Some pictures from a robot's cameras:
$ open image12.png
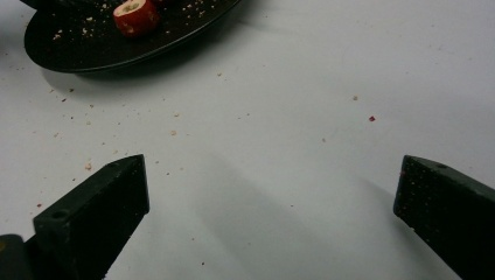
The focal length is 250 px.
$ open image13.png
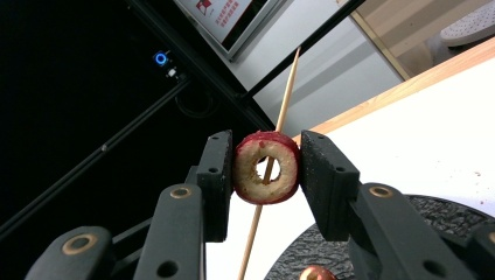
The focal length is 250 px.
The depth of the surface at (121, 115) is 121 centimetres.
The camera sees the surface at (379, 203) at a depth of 6 centimetres.
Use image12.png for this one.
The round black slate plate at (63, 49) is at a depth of 20 centimetres.
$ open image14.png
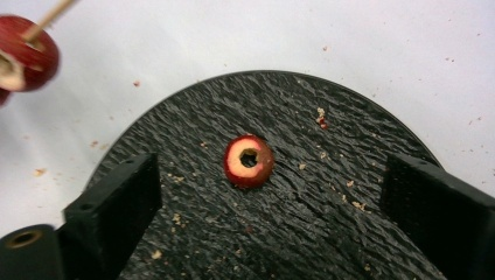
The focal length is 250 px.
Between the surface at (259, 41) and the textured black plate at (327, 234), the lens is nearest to the textured black plate at (327, 234).
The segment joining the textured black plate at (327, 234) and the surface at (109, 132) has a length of 16 centimetres.
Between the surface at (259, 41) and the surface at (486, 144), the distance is 16 centimetres.
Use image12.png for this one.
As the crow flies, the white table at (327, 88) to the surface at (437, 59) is 6 centimetres.
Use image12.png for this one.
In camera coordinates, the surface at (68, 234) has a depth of 5 centimetres.
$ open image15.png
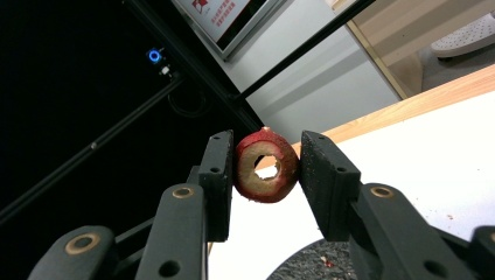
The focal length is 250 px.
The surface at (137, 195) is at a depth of 119 centimetres.
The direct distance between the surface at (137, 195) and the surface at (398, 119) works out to 114 centimetres.
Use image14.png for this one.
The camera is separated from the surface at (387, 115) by 14 centimetres.
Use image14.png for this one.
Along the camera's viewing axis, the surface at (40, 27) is 11 centimetres out.
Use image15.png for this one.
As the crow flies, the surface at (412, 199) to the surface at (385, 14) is 123 centimetres.
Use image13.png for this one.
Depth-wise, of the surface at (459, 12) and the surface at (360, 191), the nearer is the surface at (360, 191).
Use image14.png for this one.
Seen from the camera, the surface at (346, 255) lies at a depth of 13 centimetres.
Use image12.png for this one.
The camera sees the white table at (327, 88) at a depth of 14 centimetres.
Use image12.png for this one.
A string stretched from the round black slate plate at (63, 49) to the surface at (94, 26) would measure 4 centimetres.
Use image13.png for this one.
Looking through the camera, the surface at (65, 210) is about 99 centimetres away.
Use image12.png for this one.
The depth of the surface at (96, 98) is 18 centimetres.
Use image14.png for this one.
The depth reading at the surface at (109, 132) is 18 centimetres.
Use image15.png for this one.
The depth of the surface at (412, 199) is 24 centimetres.
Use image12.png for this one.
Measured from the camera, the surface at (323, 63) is 15 centimetres away.
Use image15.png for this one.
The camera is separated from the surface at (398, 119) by 37 centimetres.
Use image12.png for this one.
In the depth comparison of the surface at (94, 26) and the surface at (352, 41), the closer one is the surface at (352, 41).
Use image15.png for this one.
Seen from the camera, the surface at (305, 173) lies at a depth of 10 centimetres.
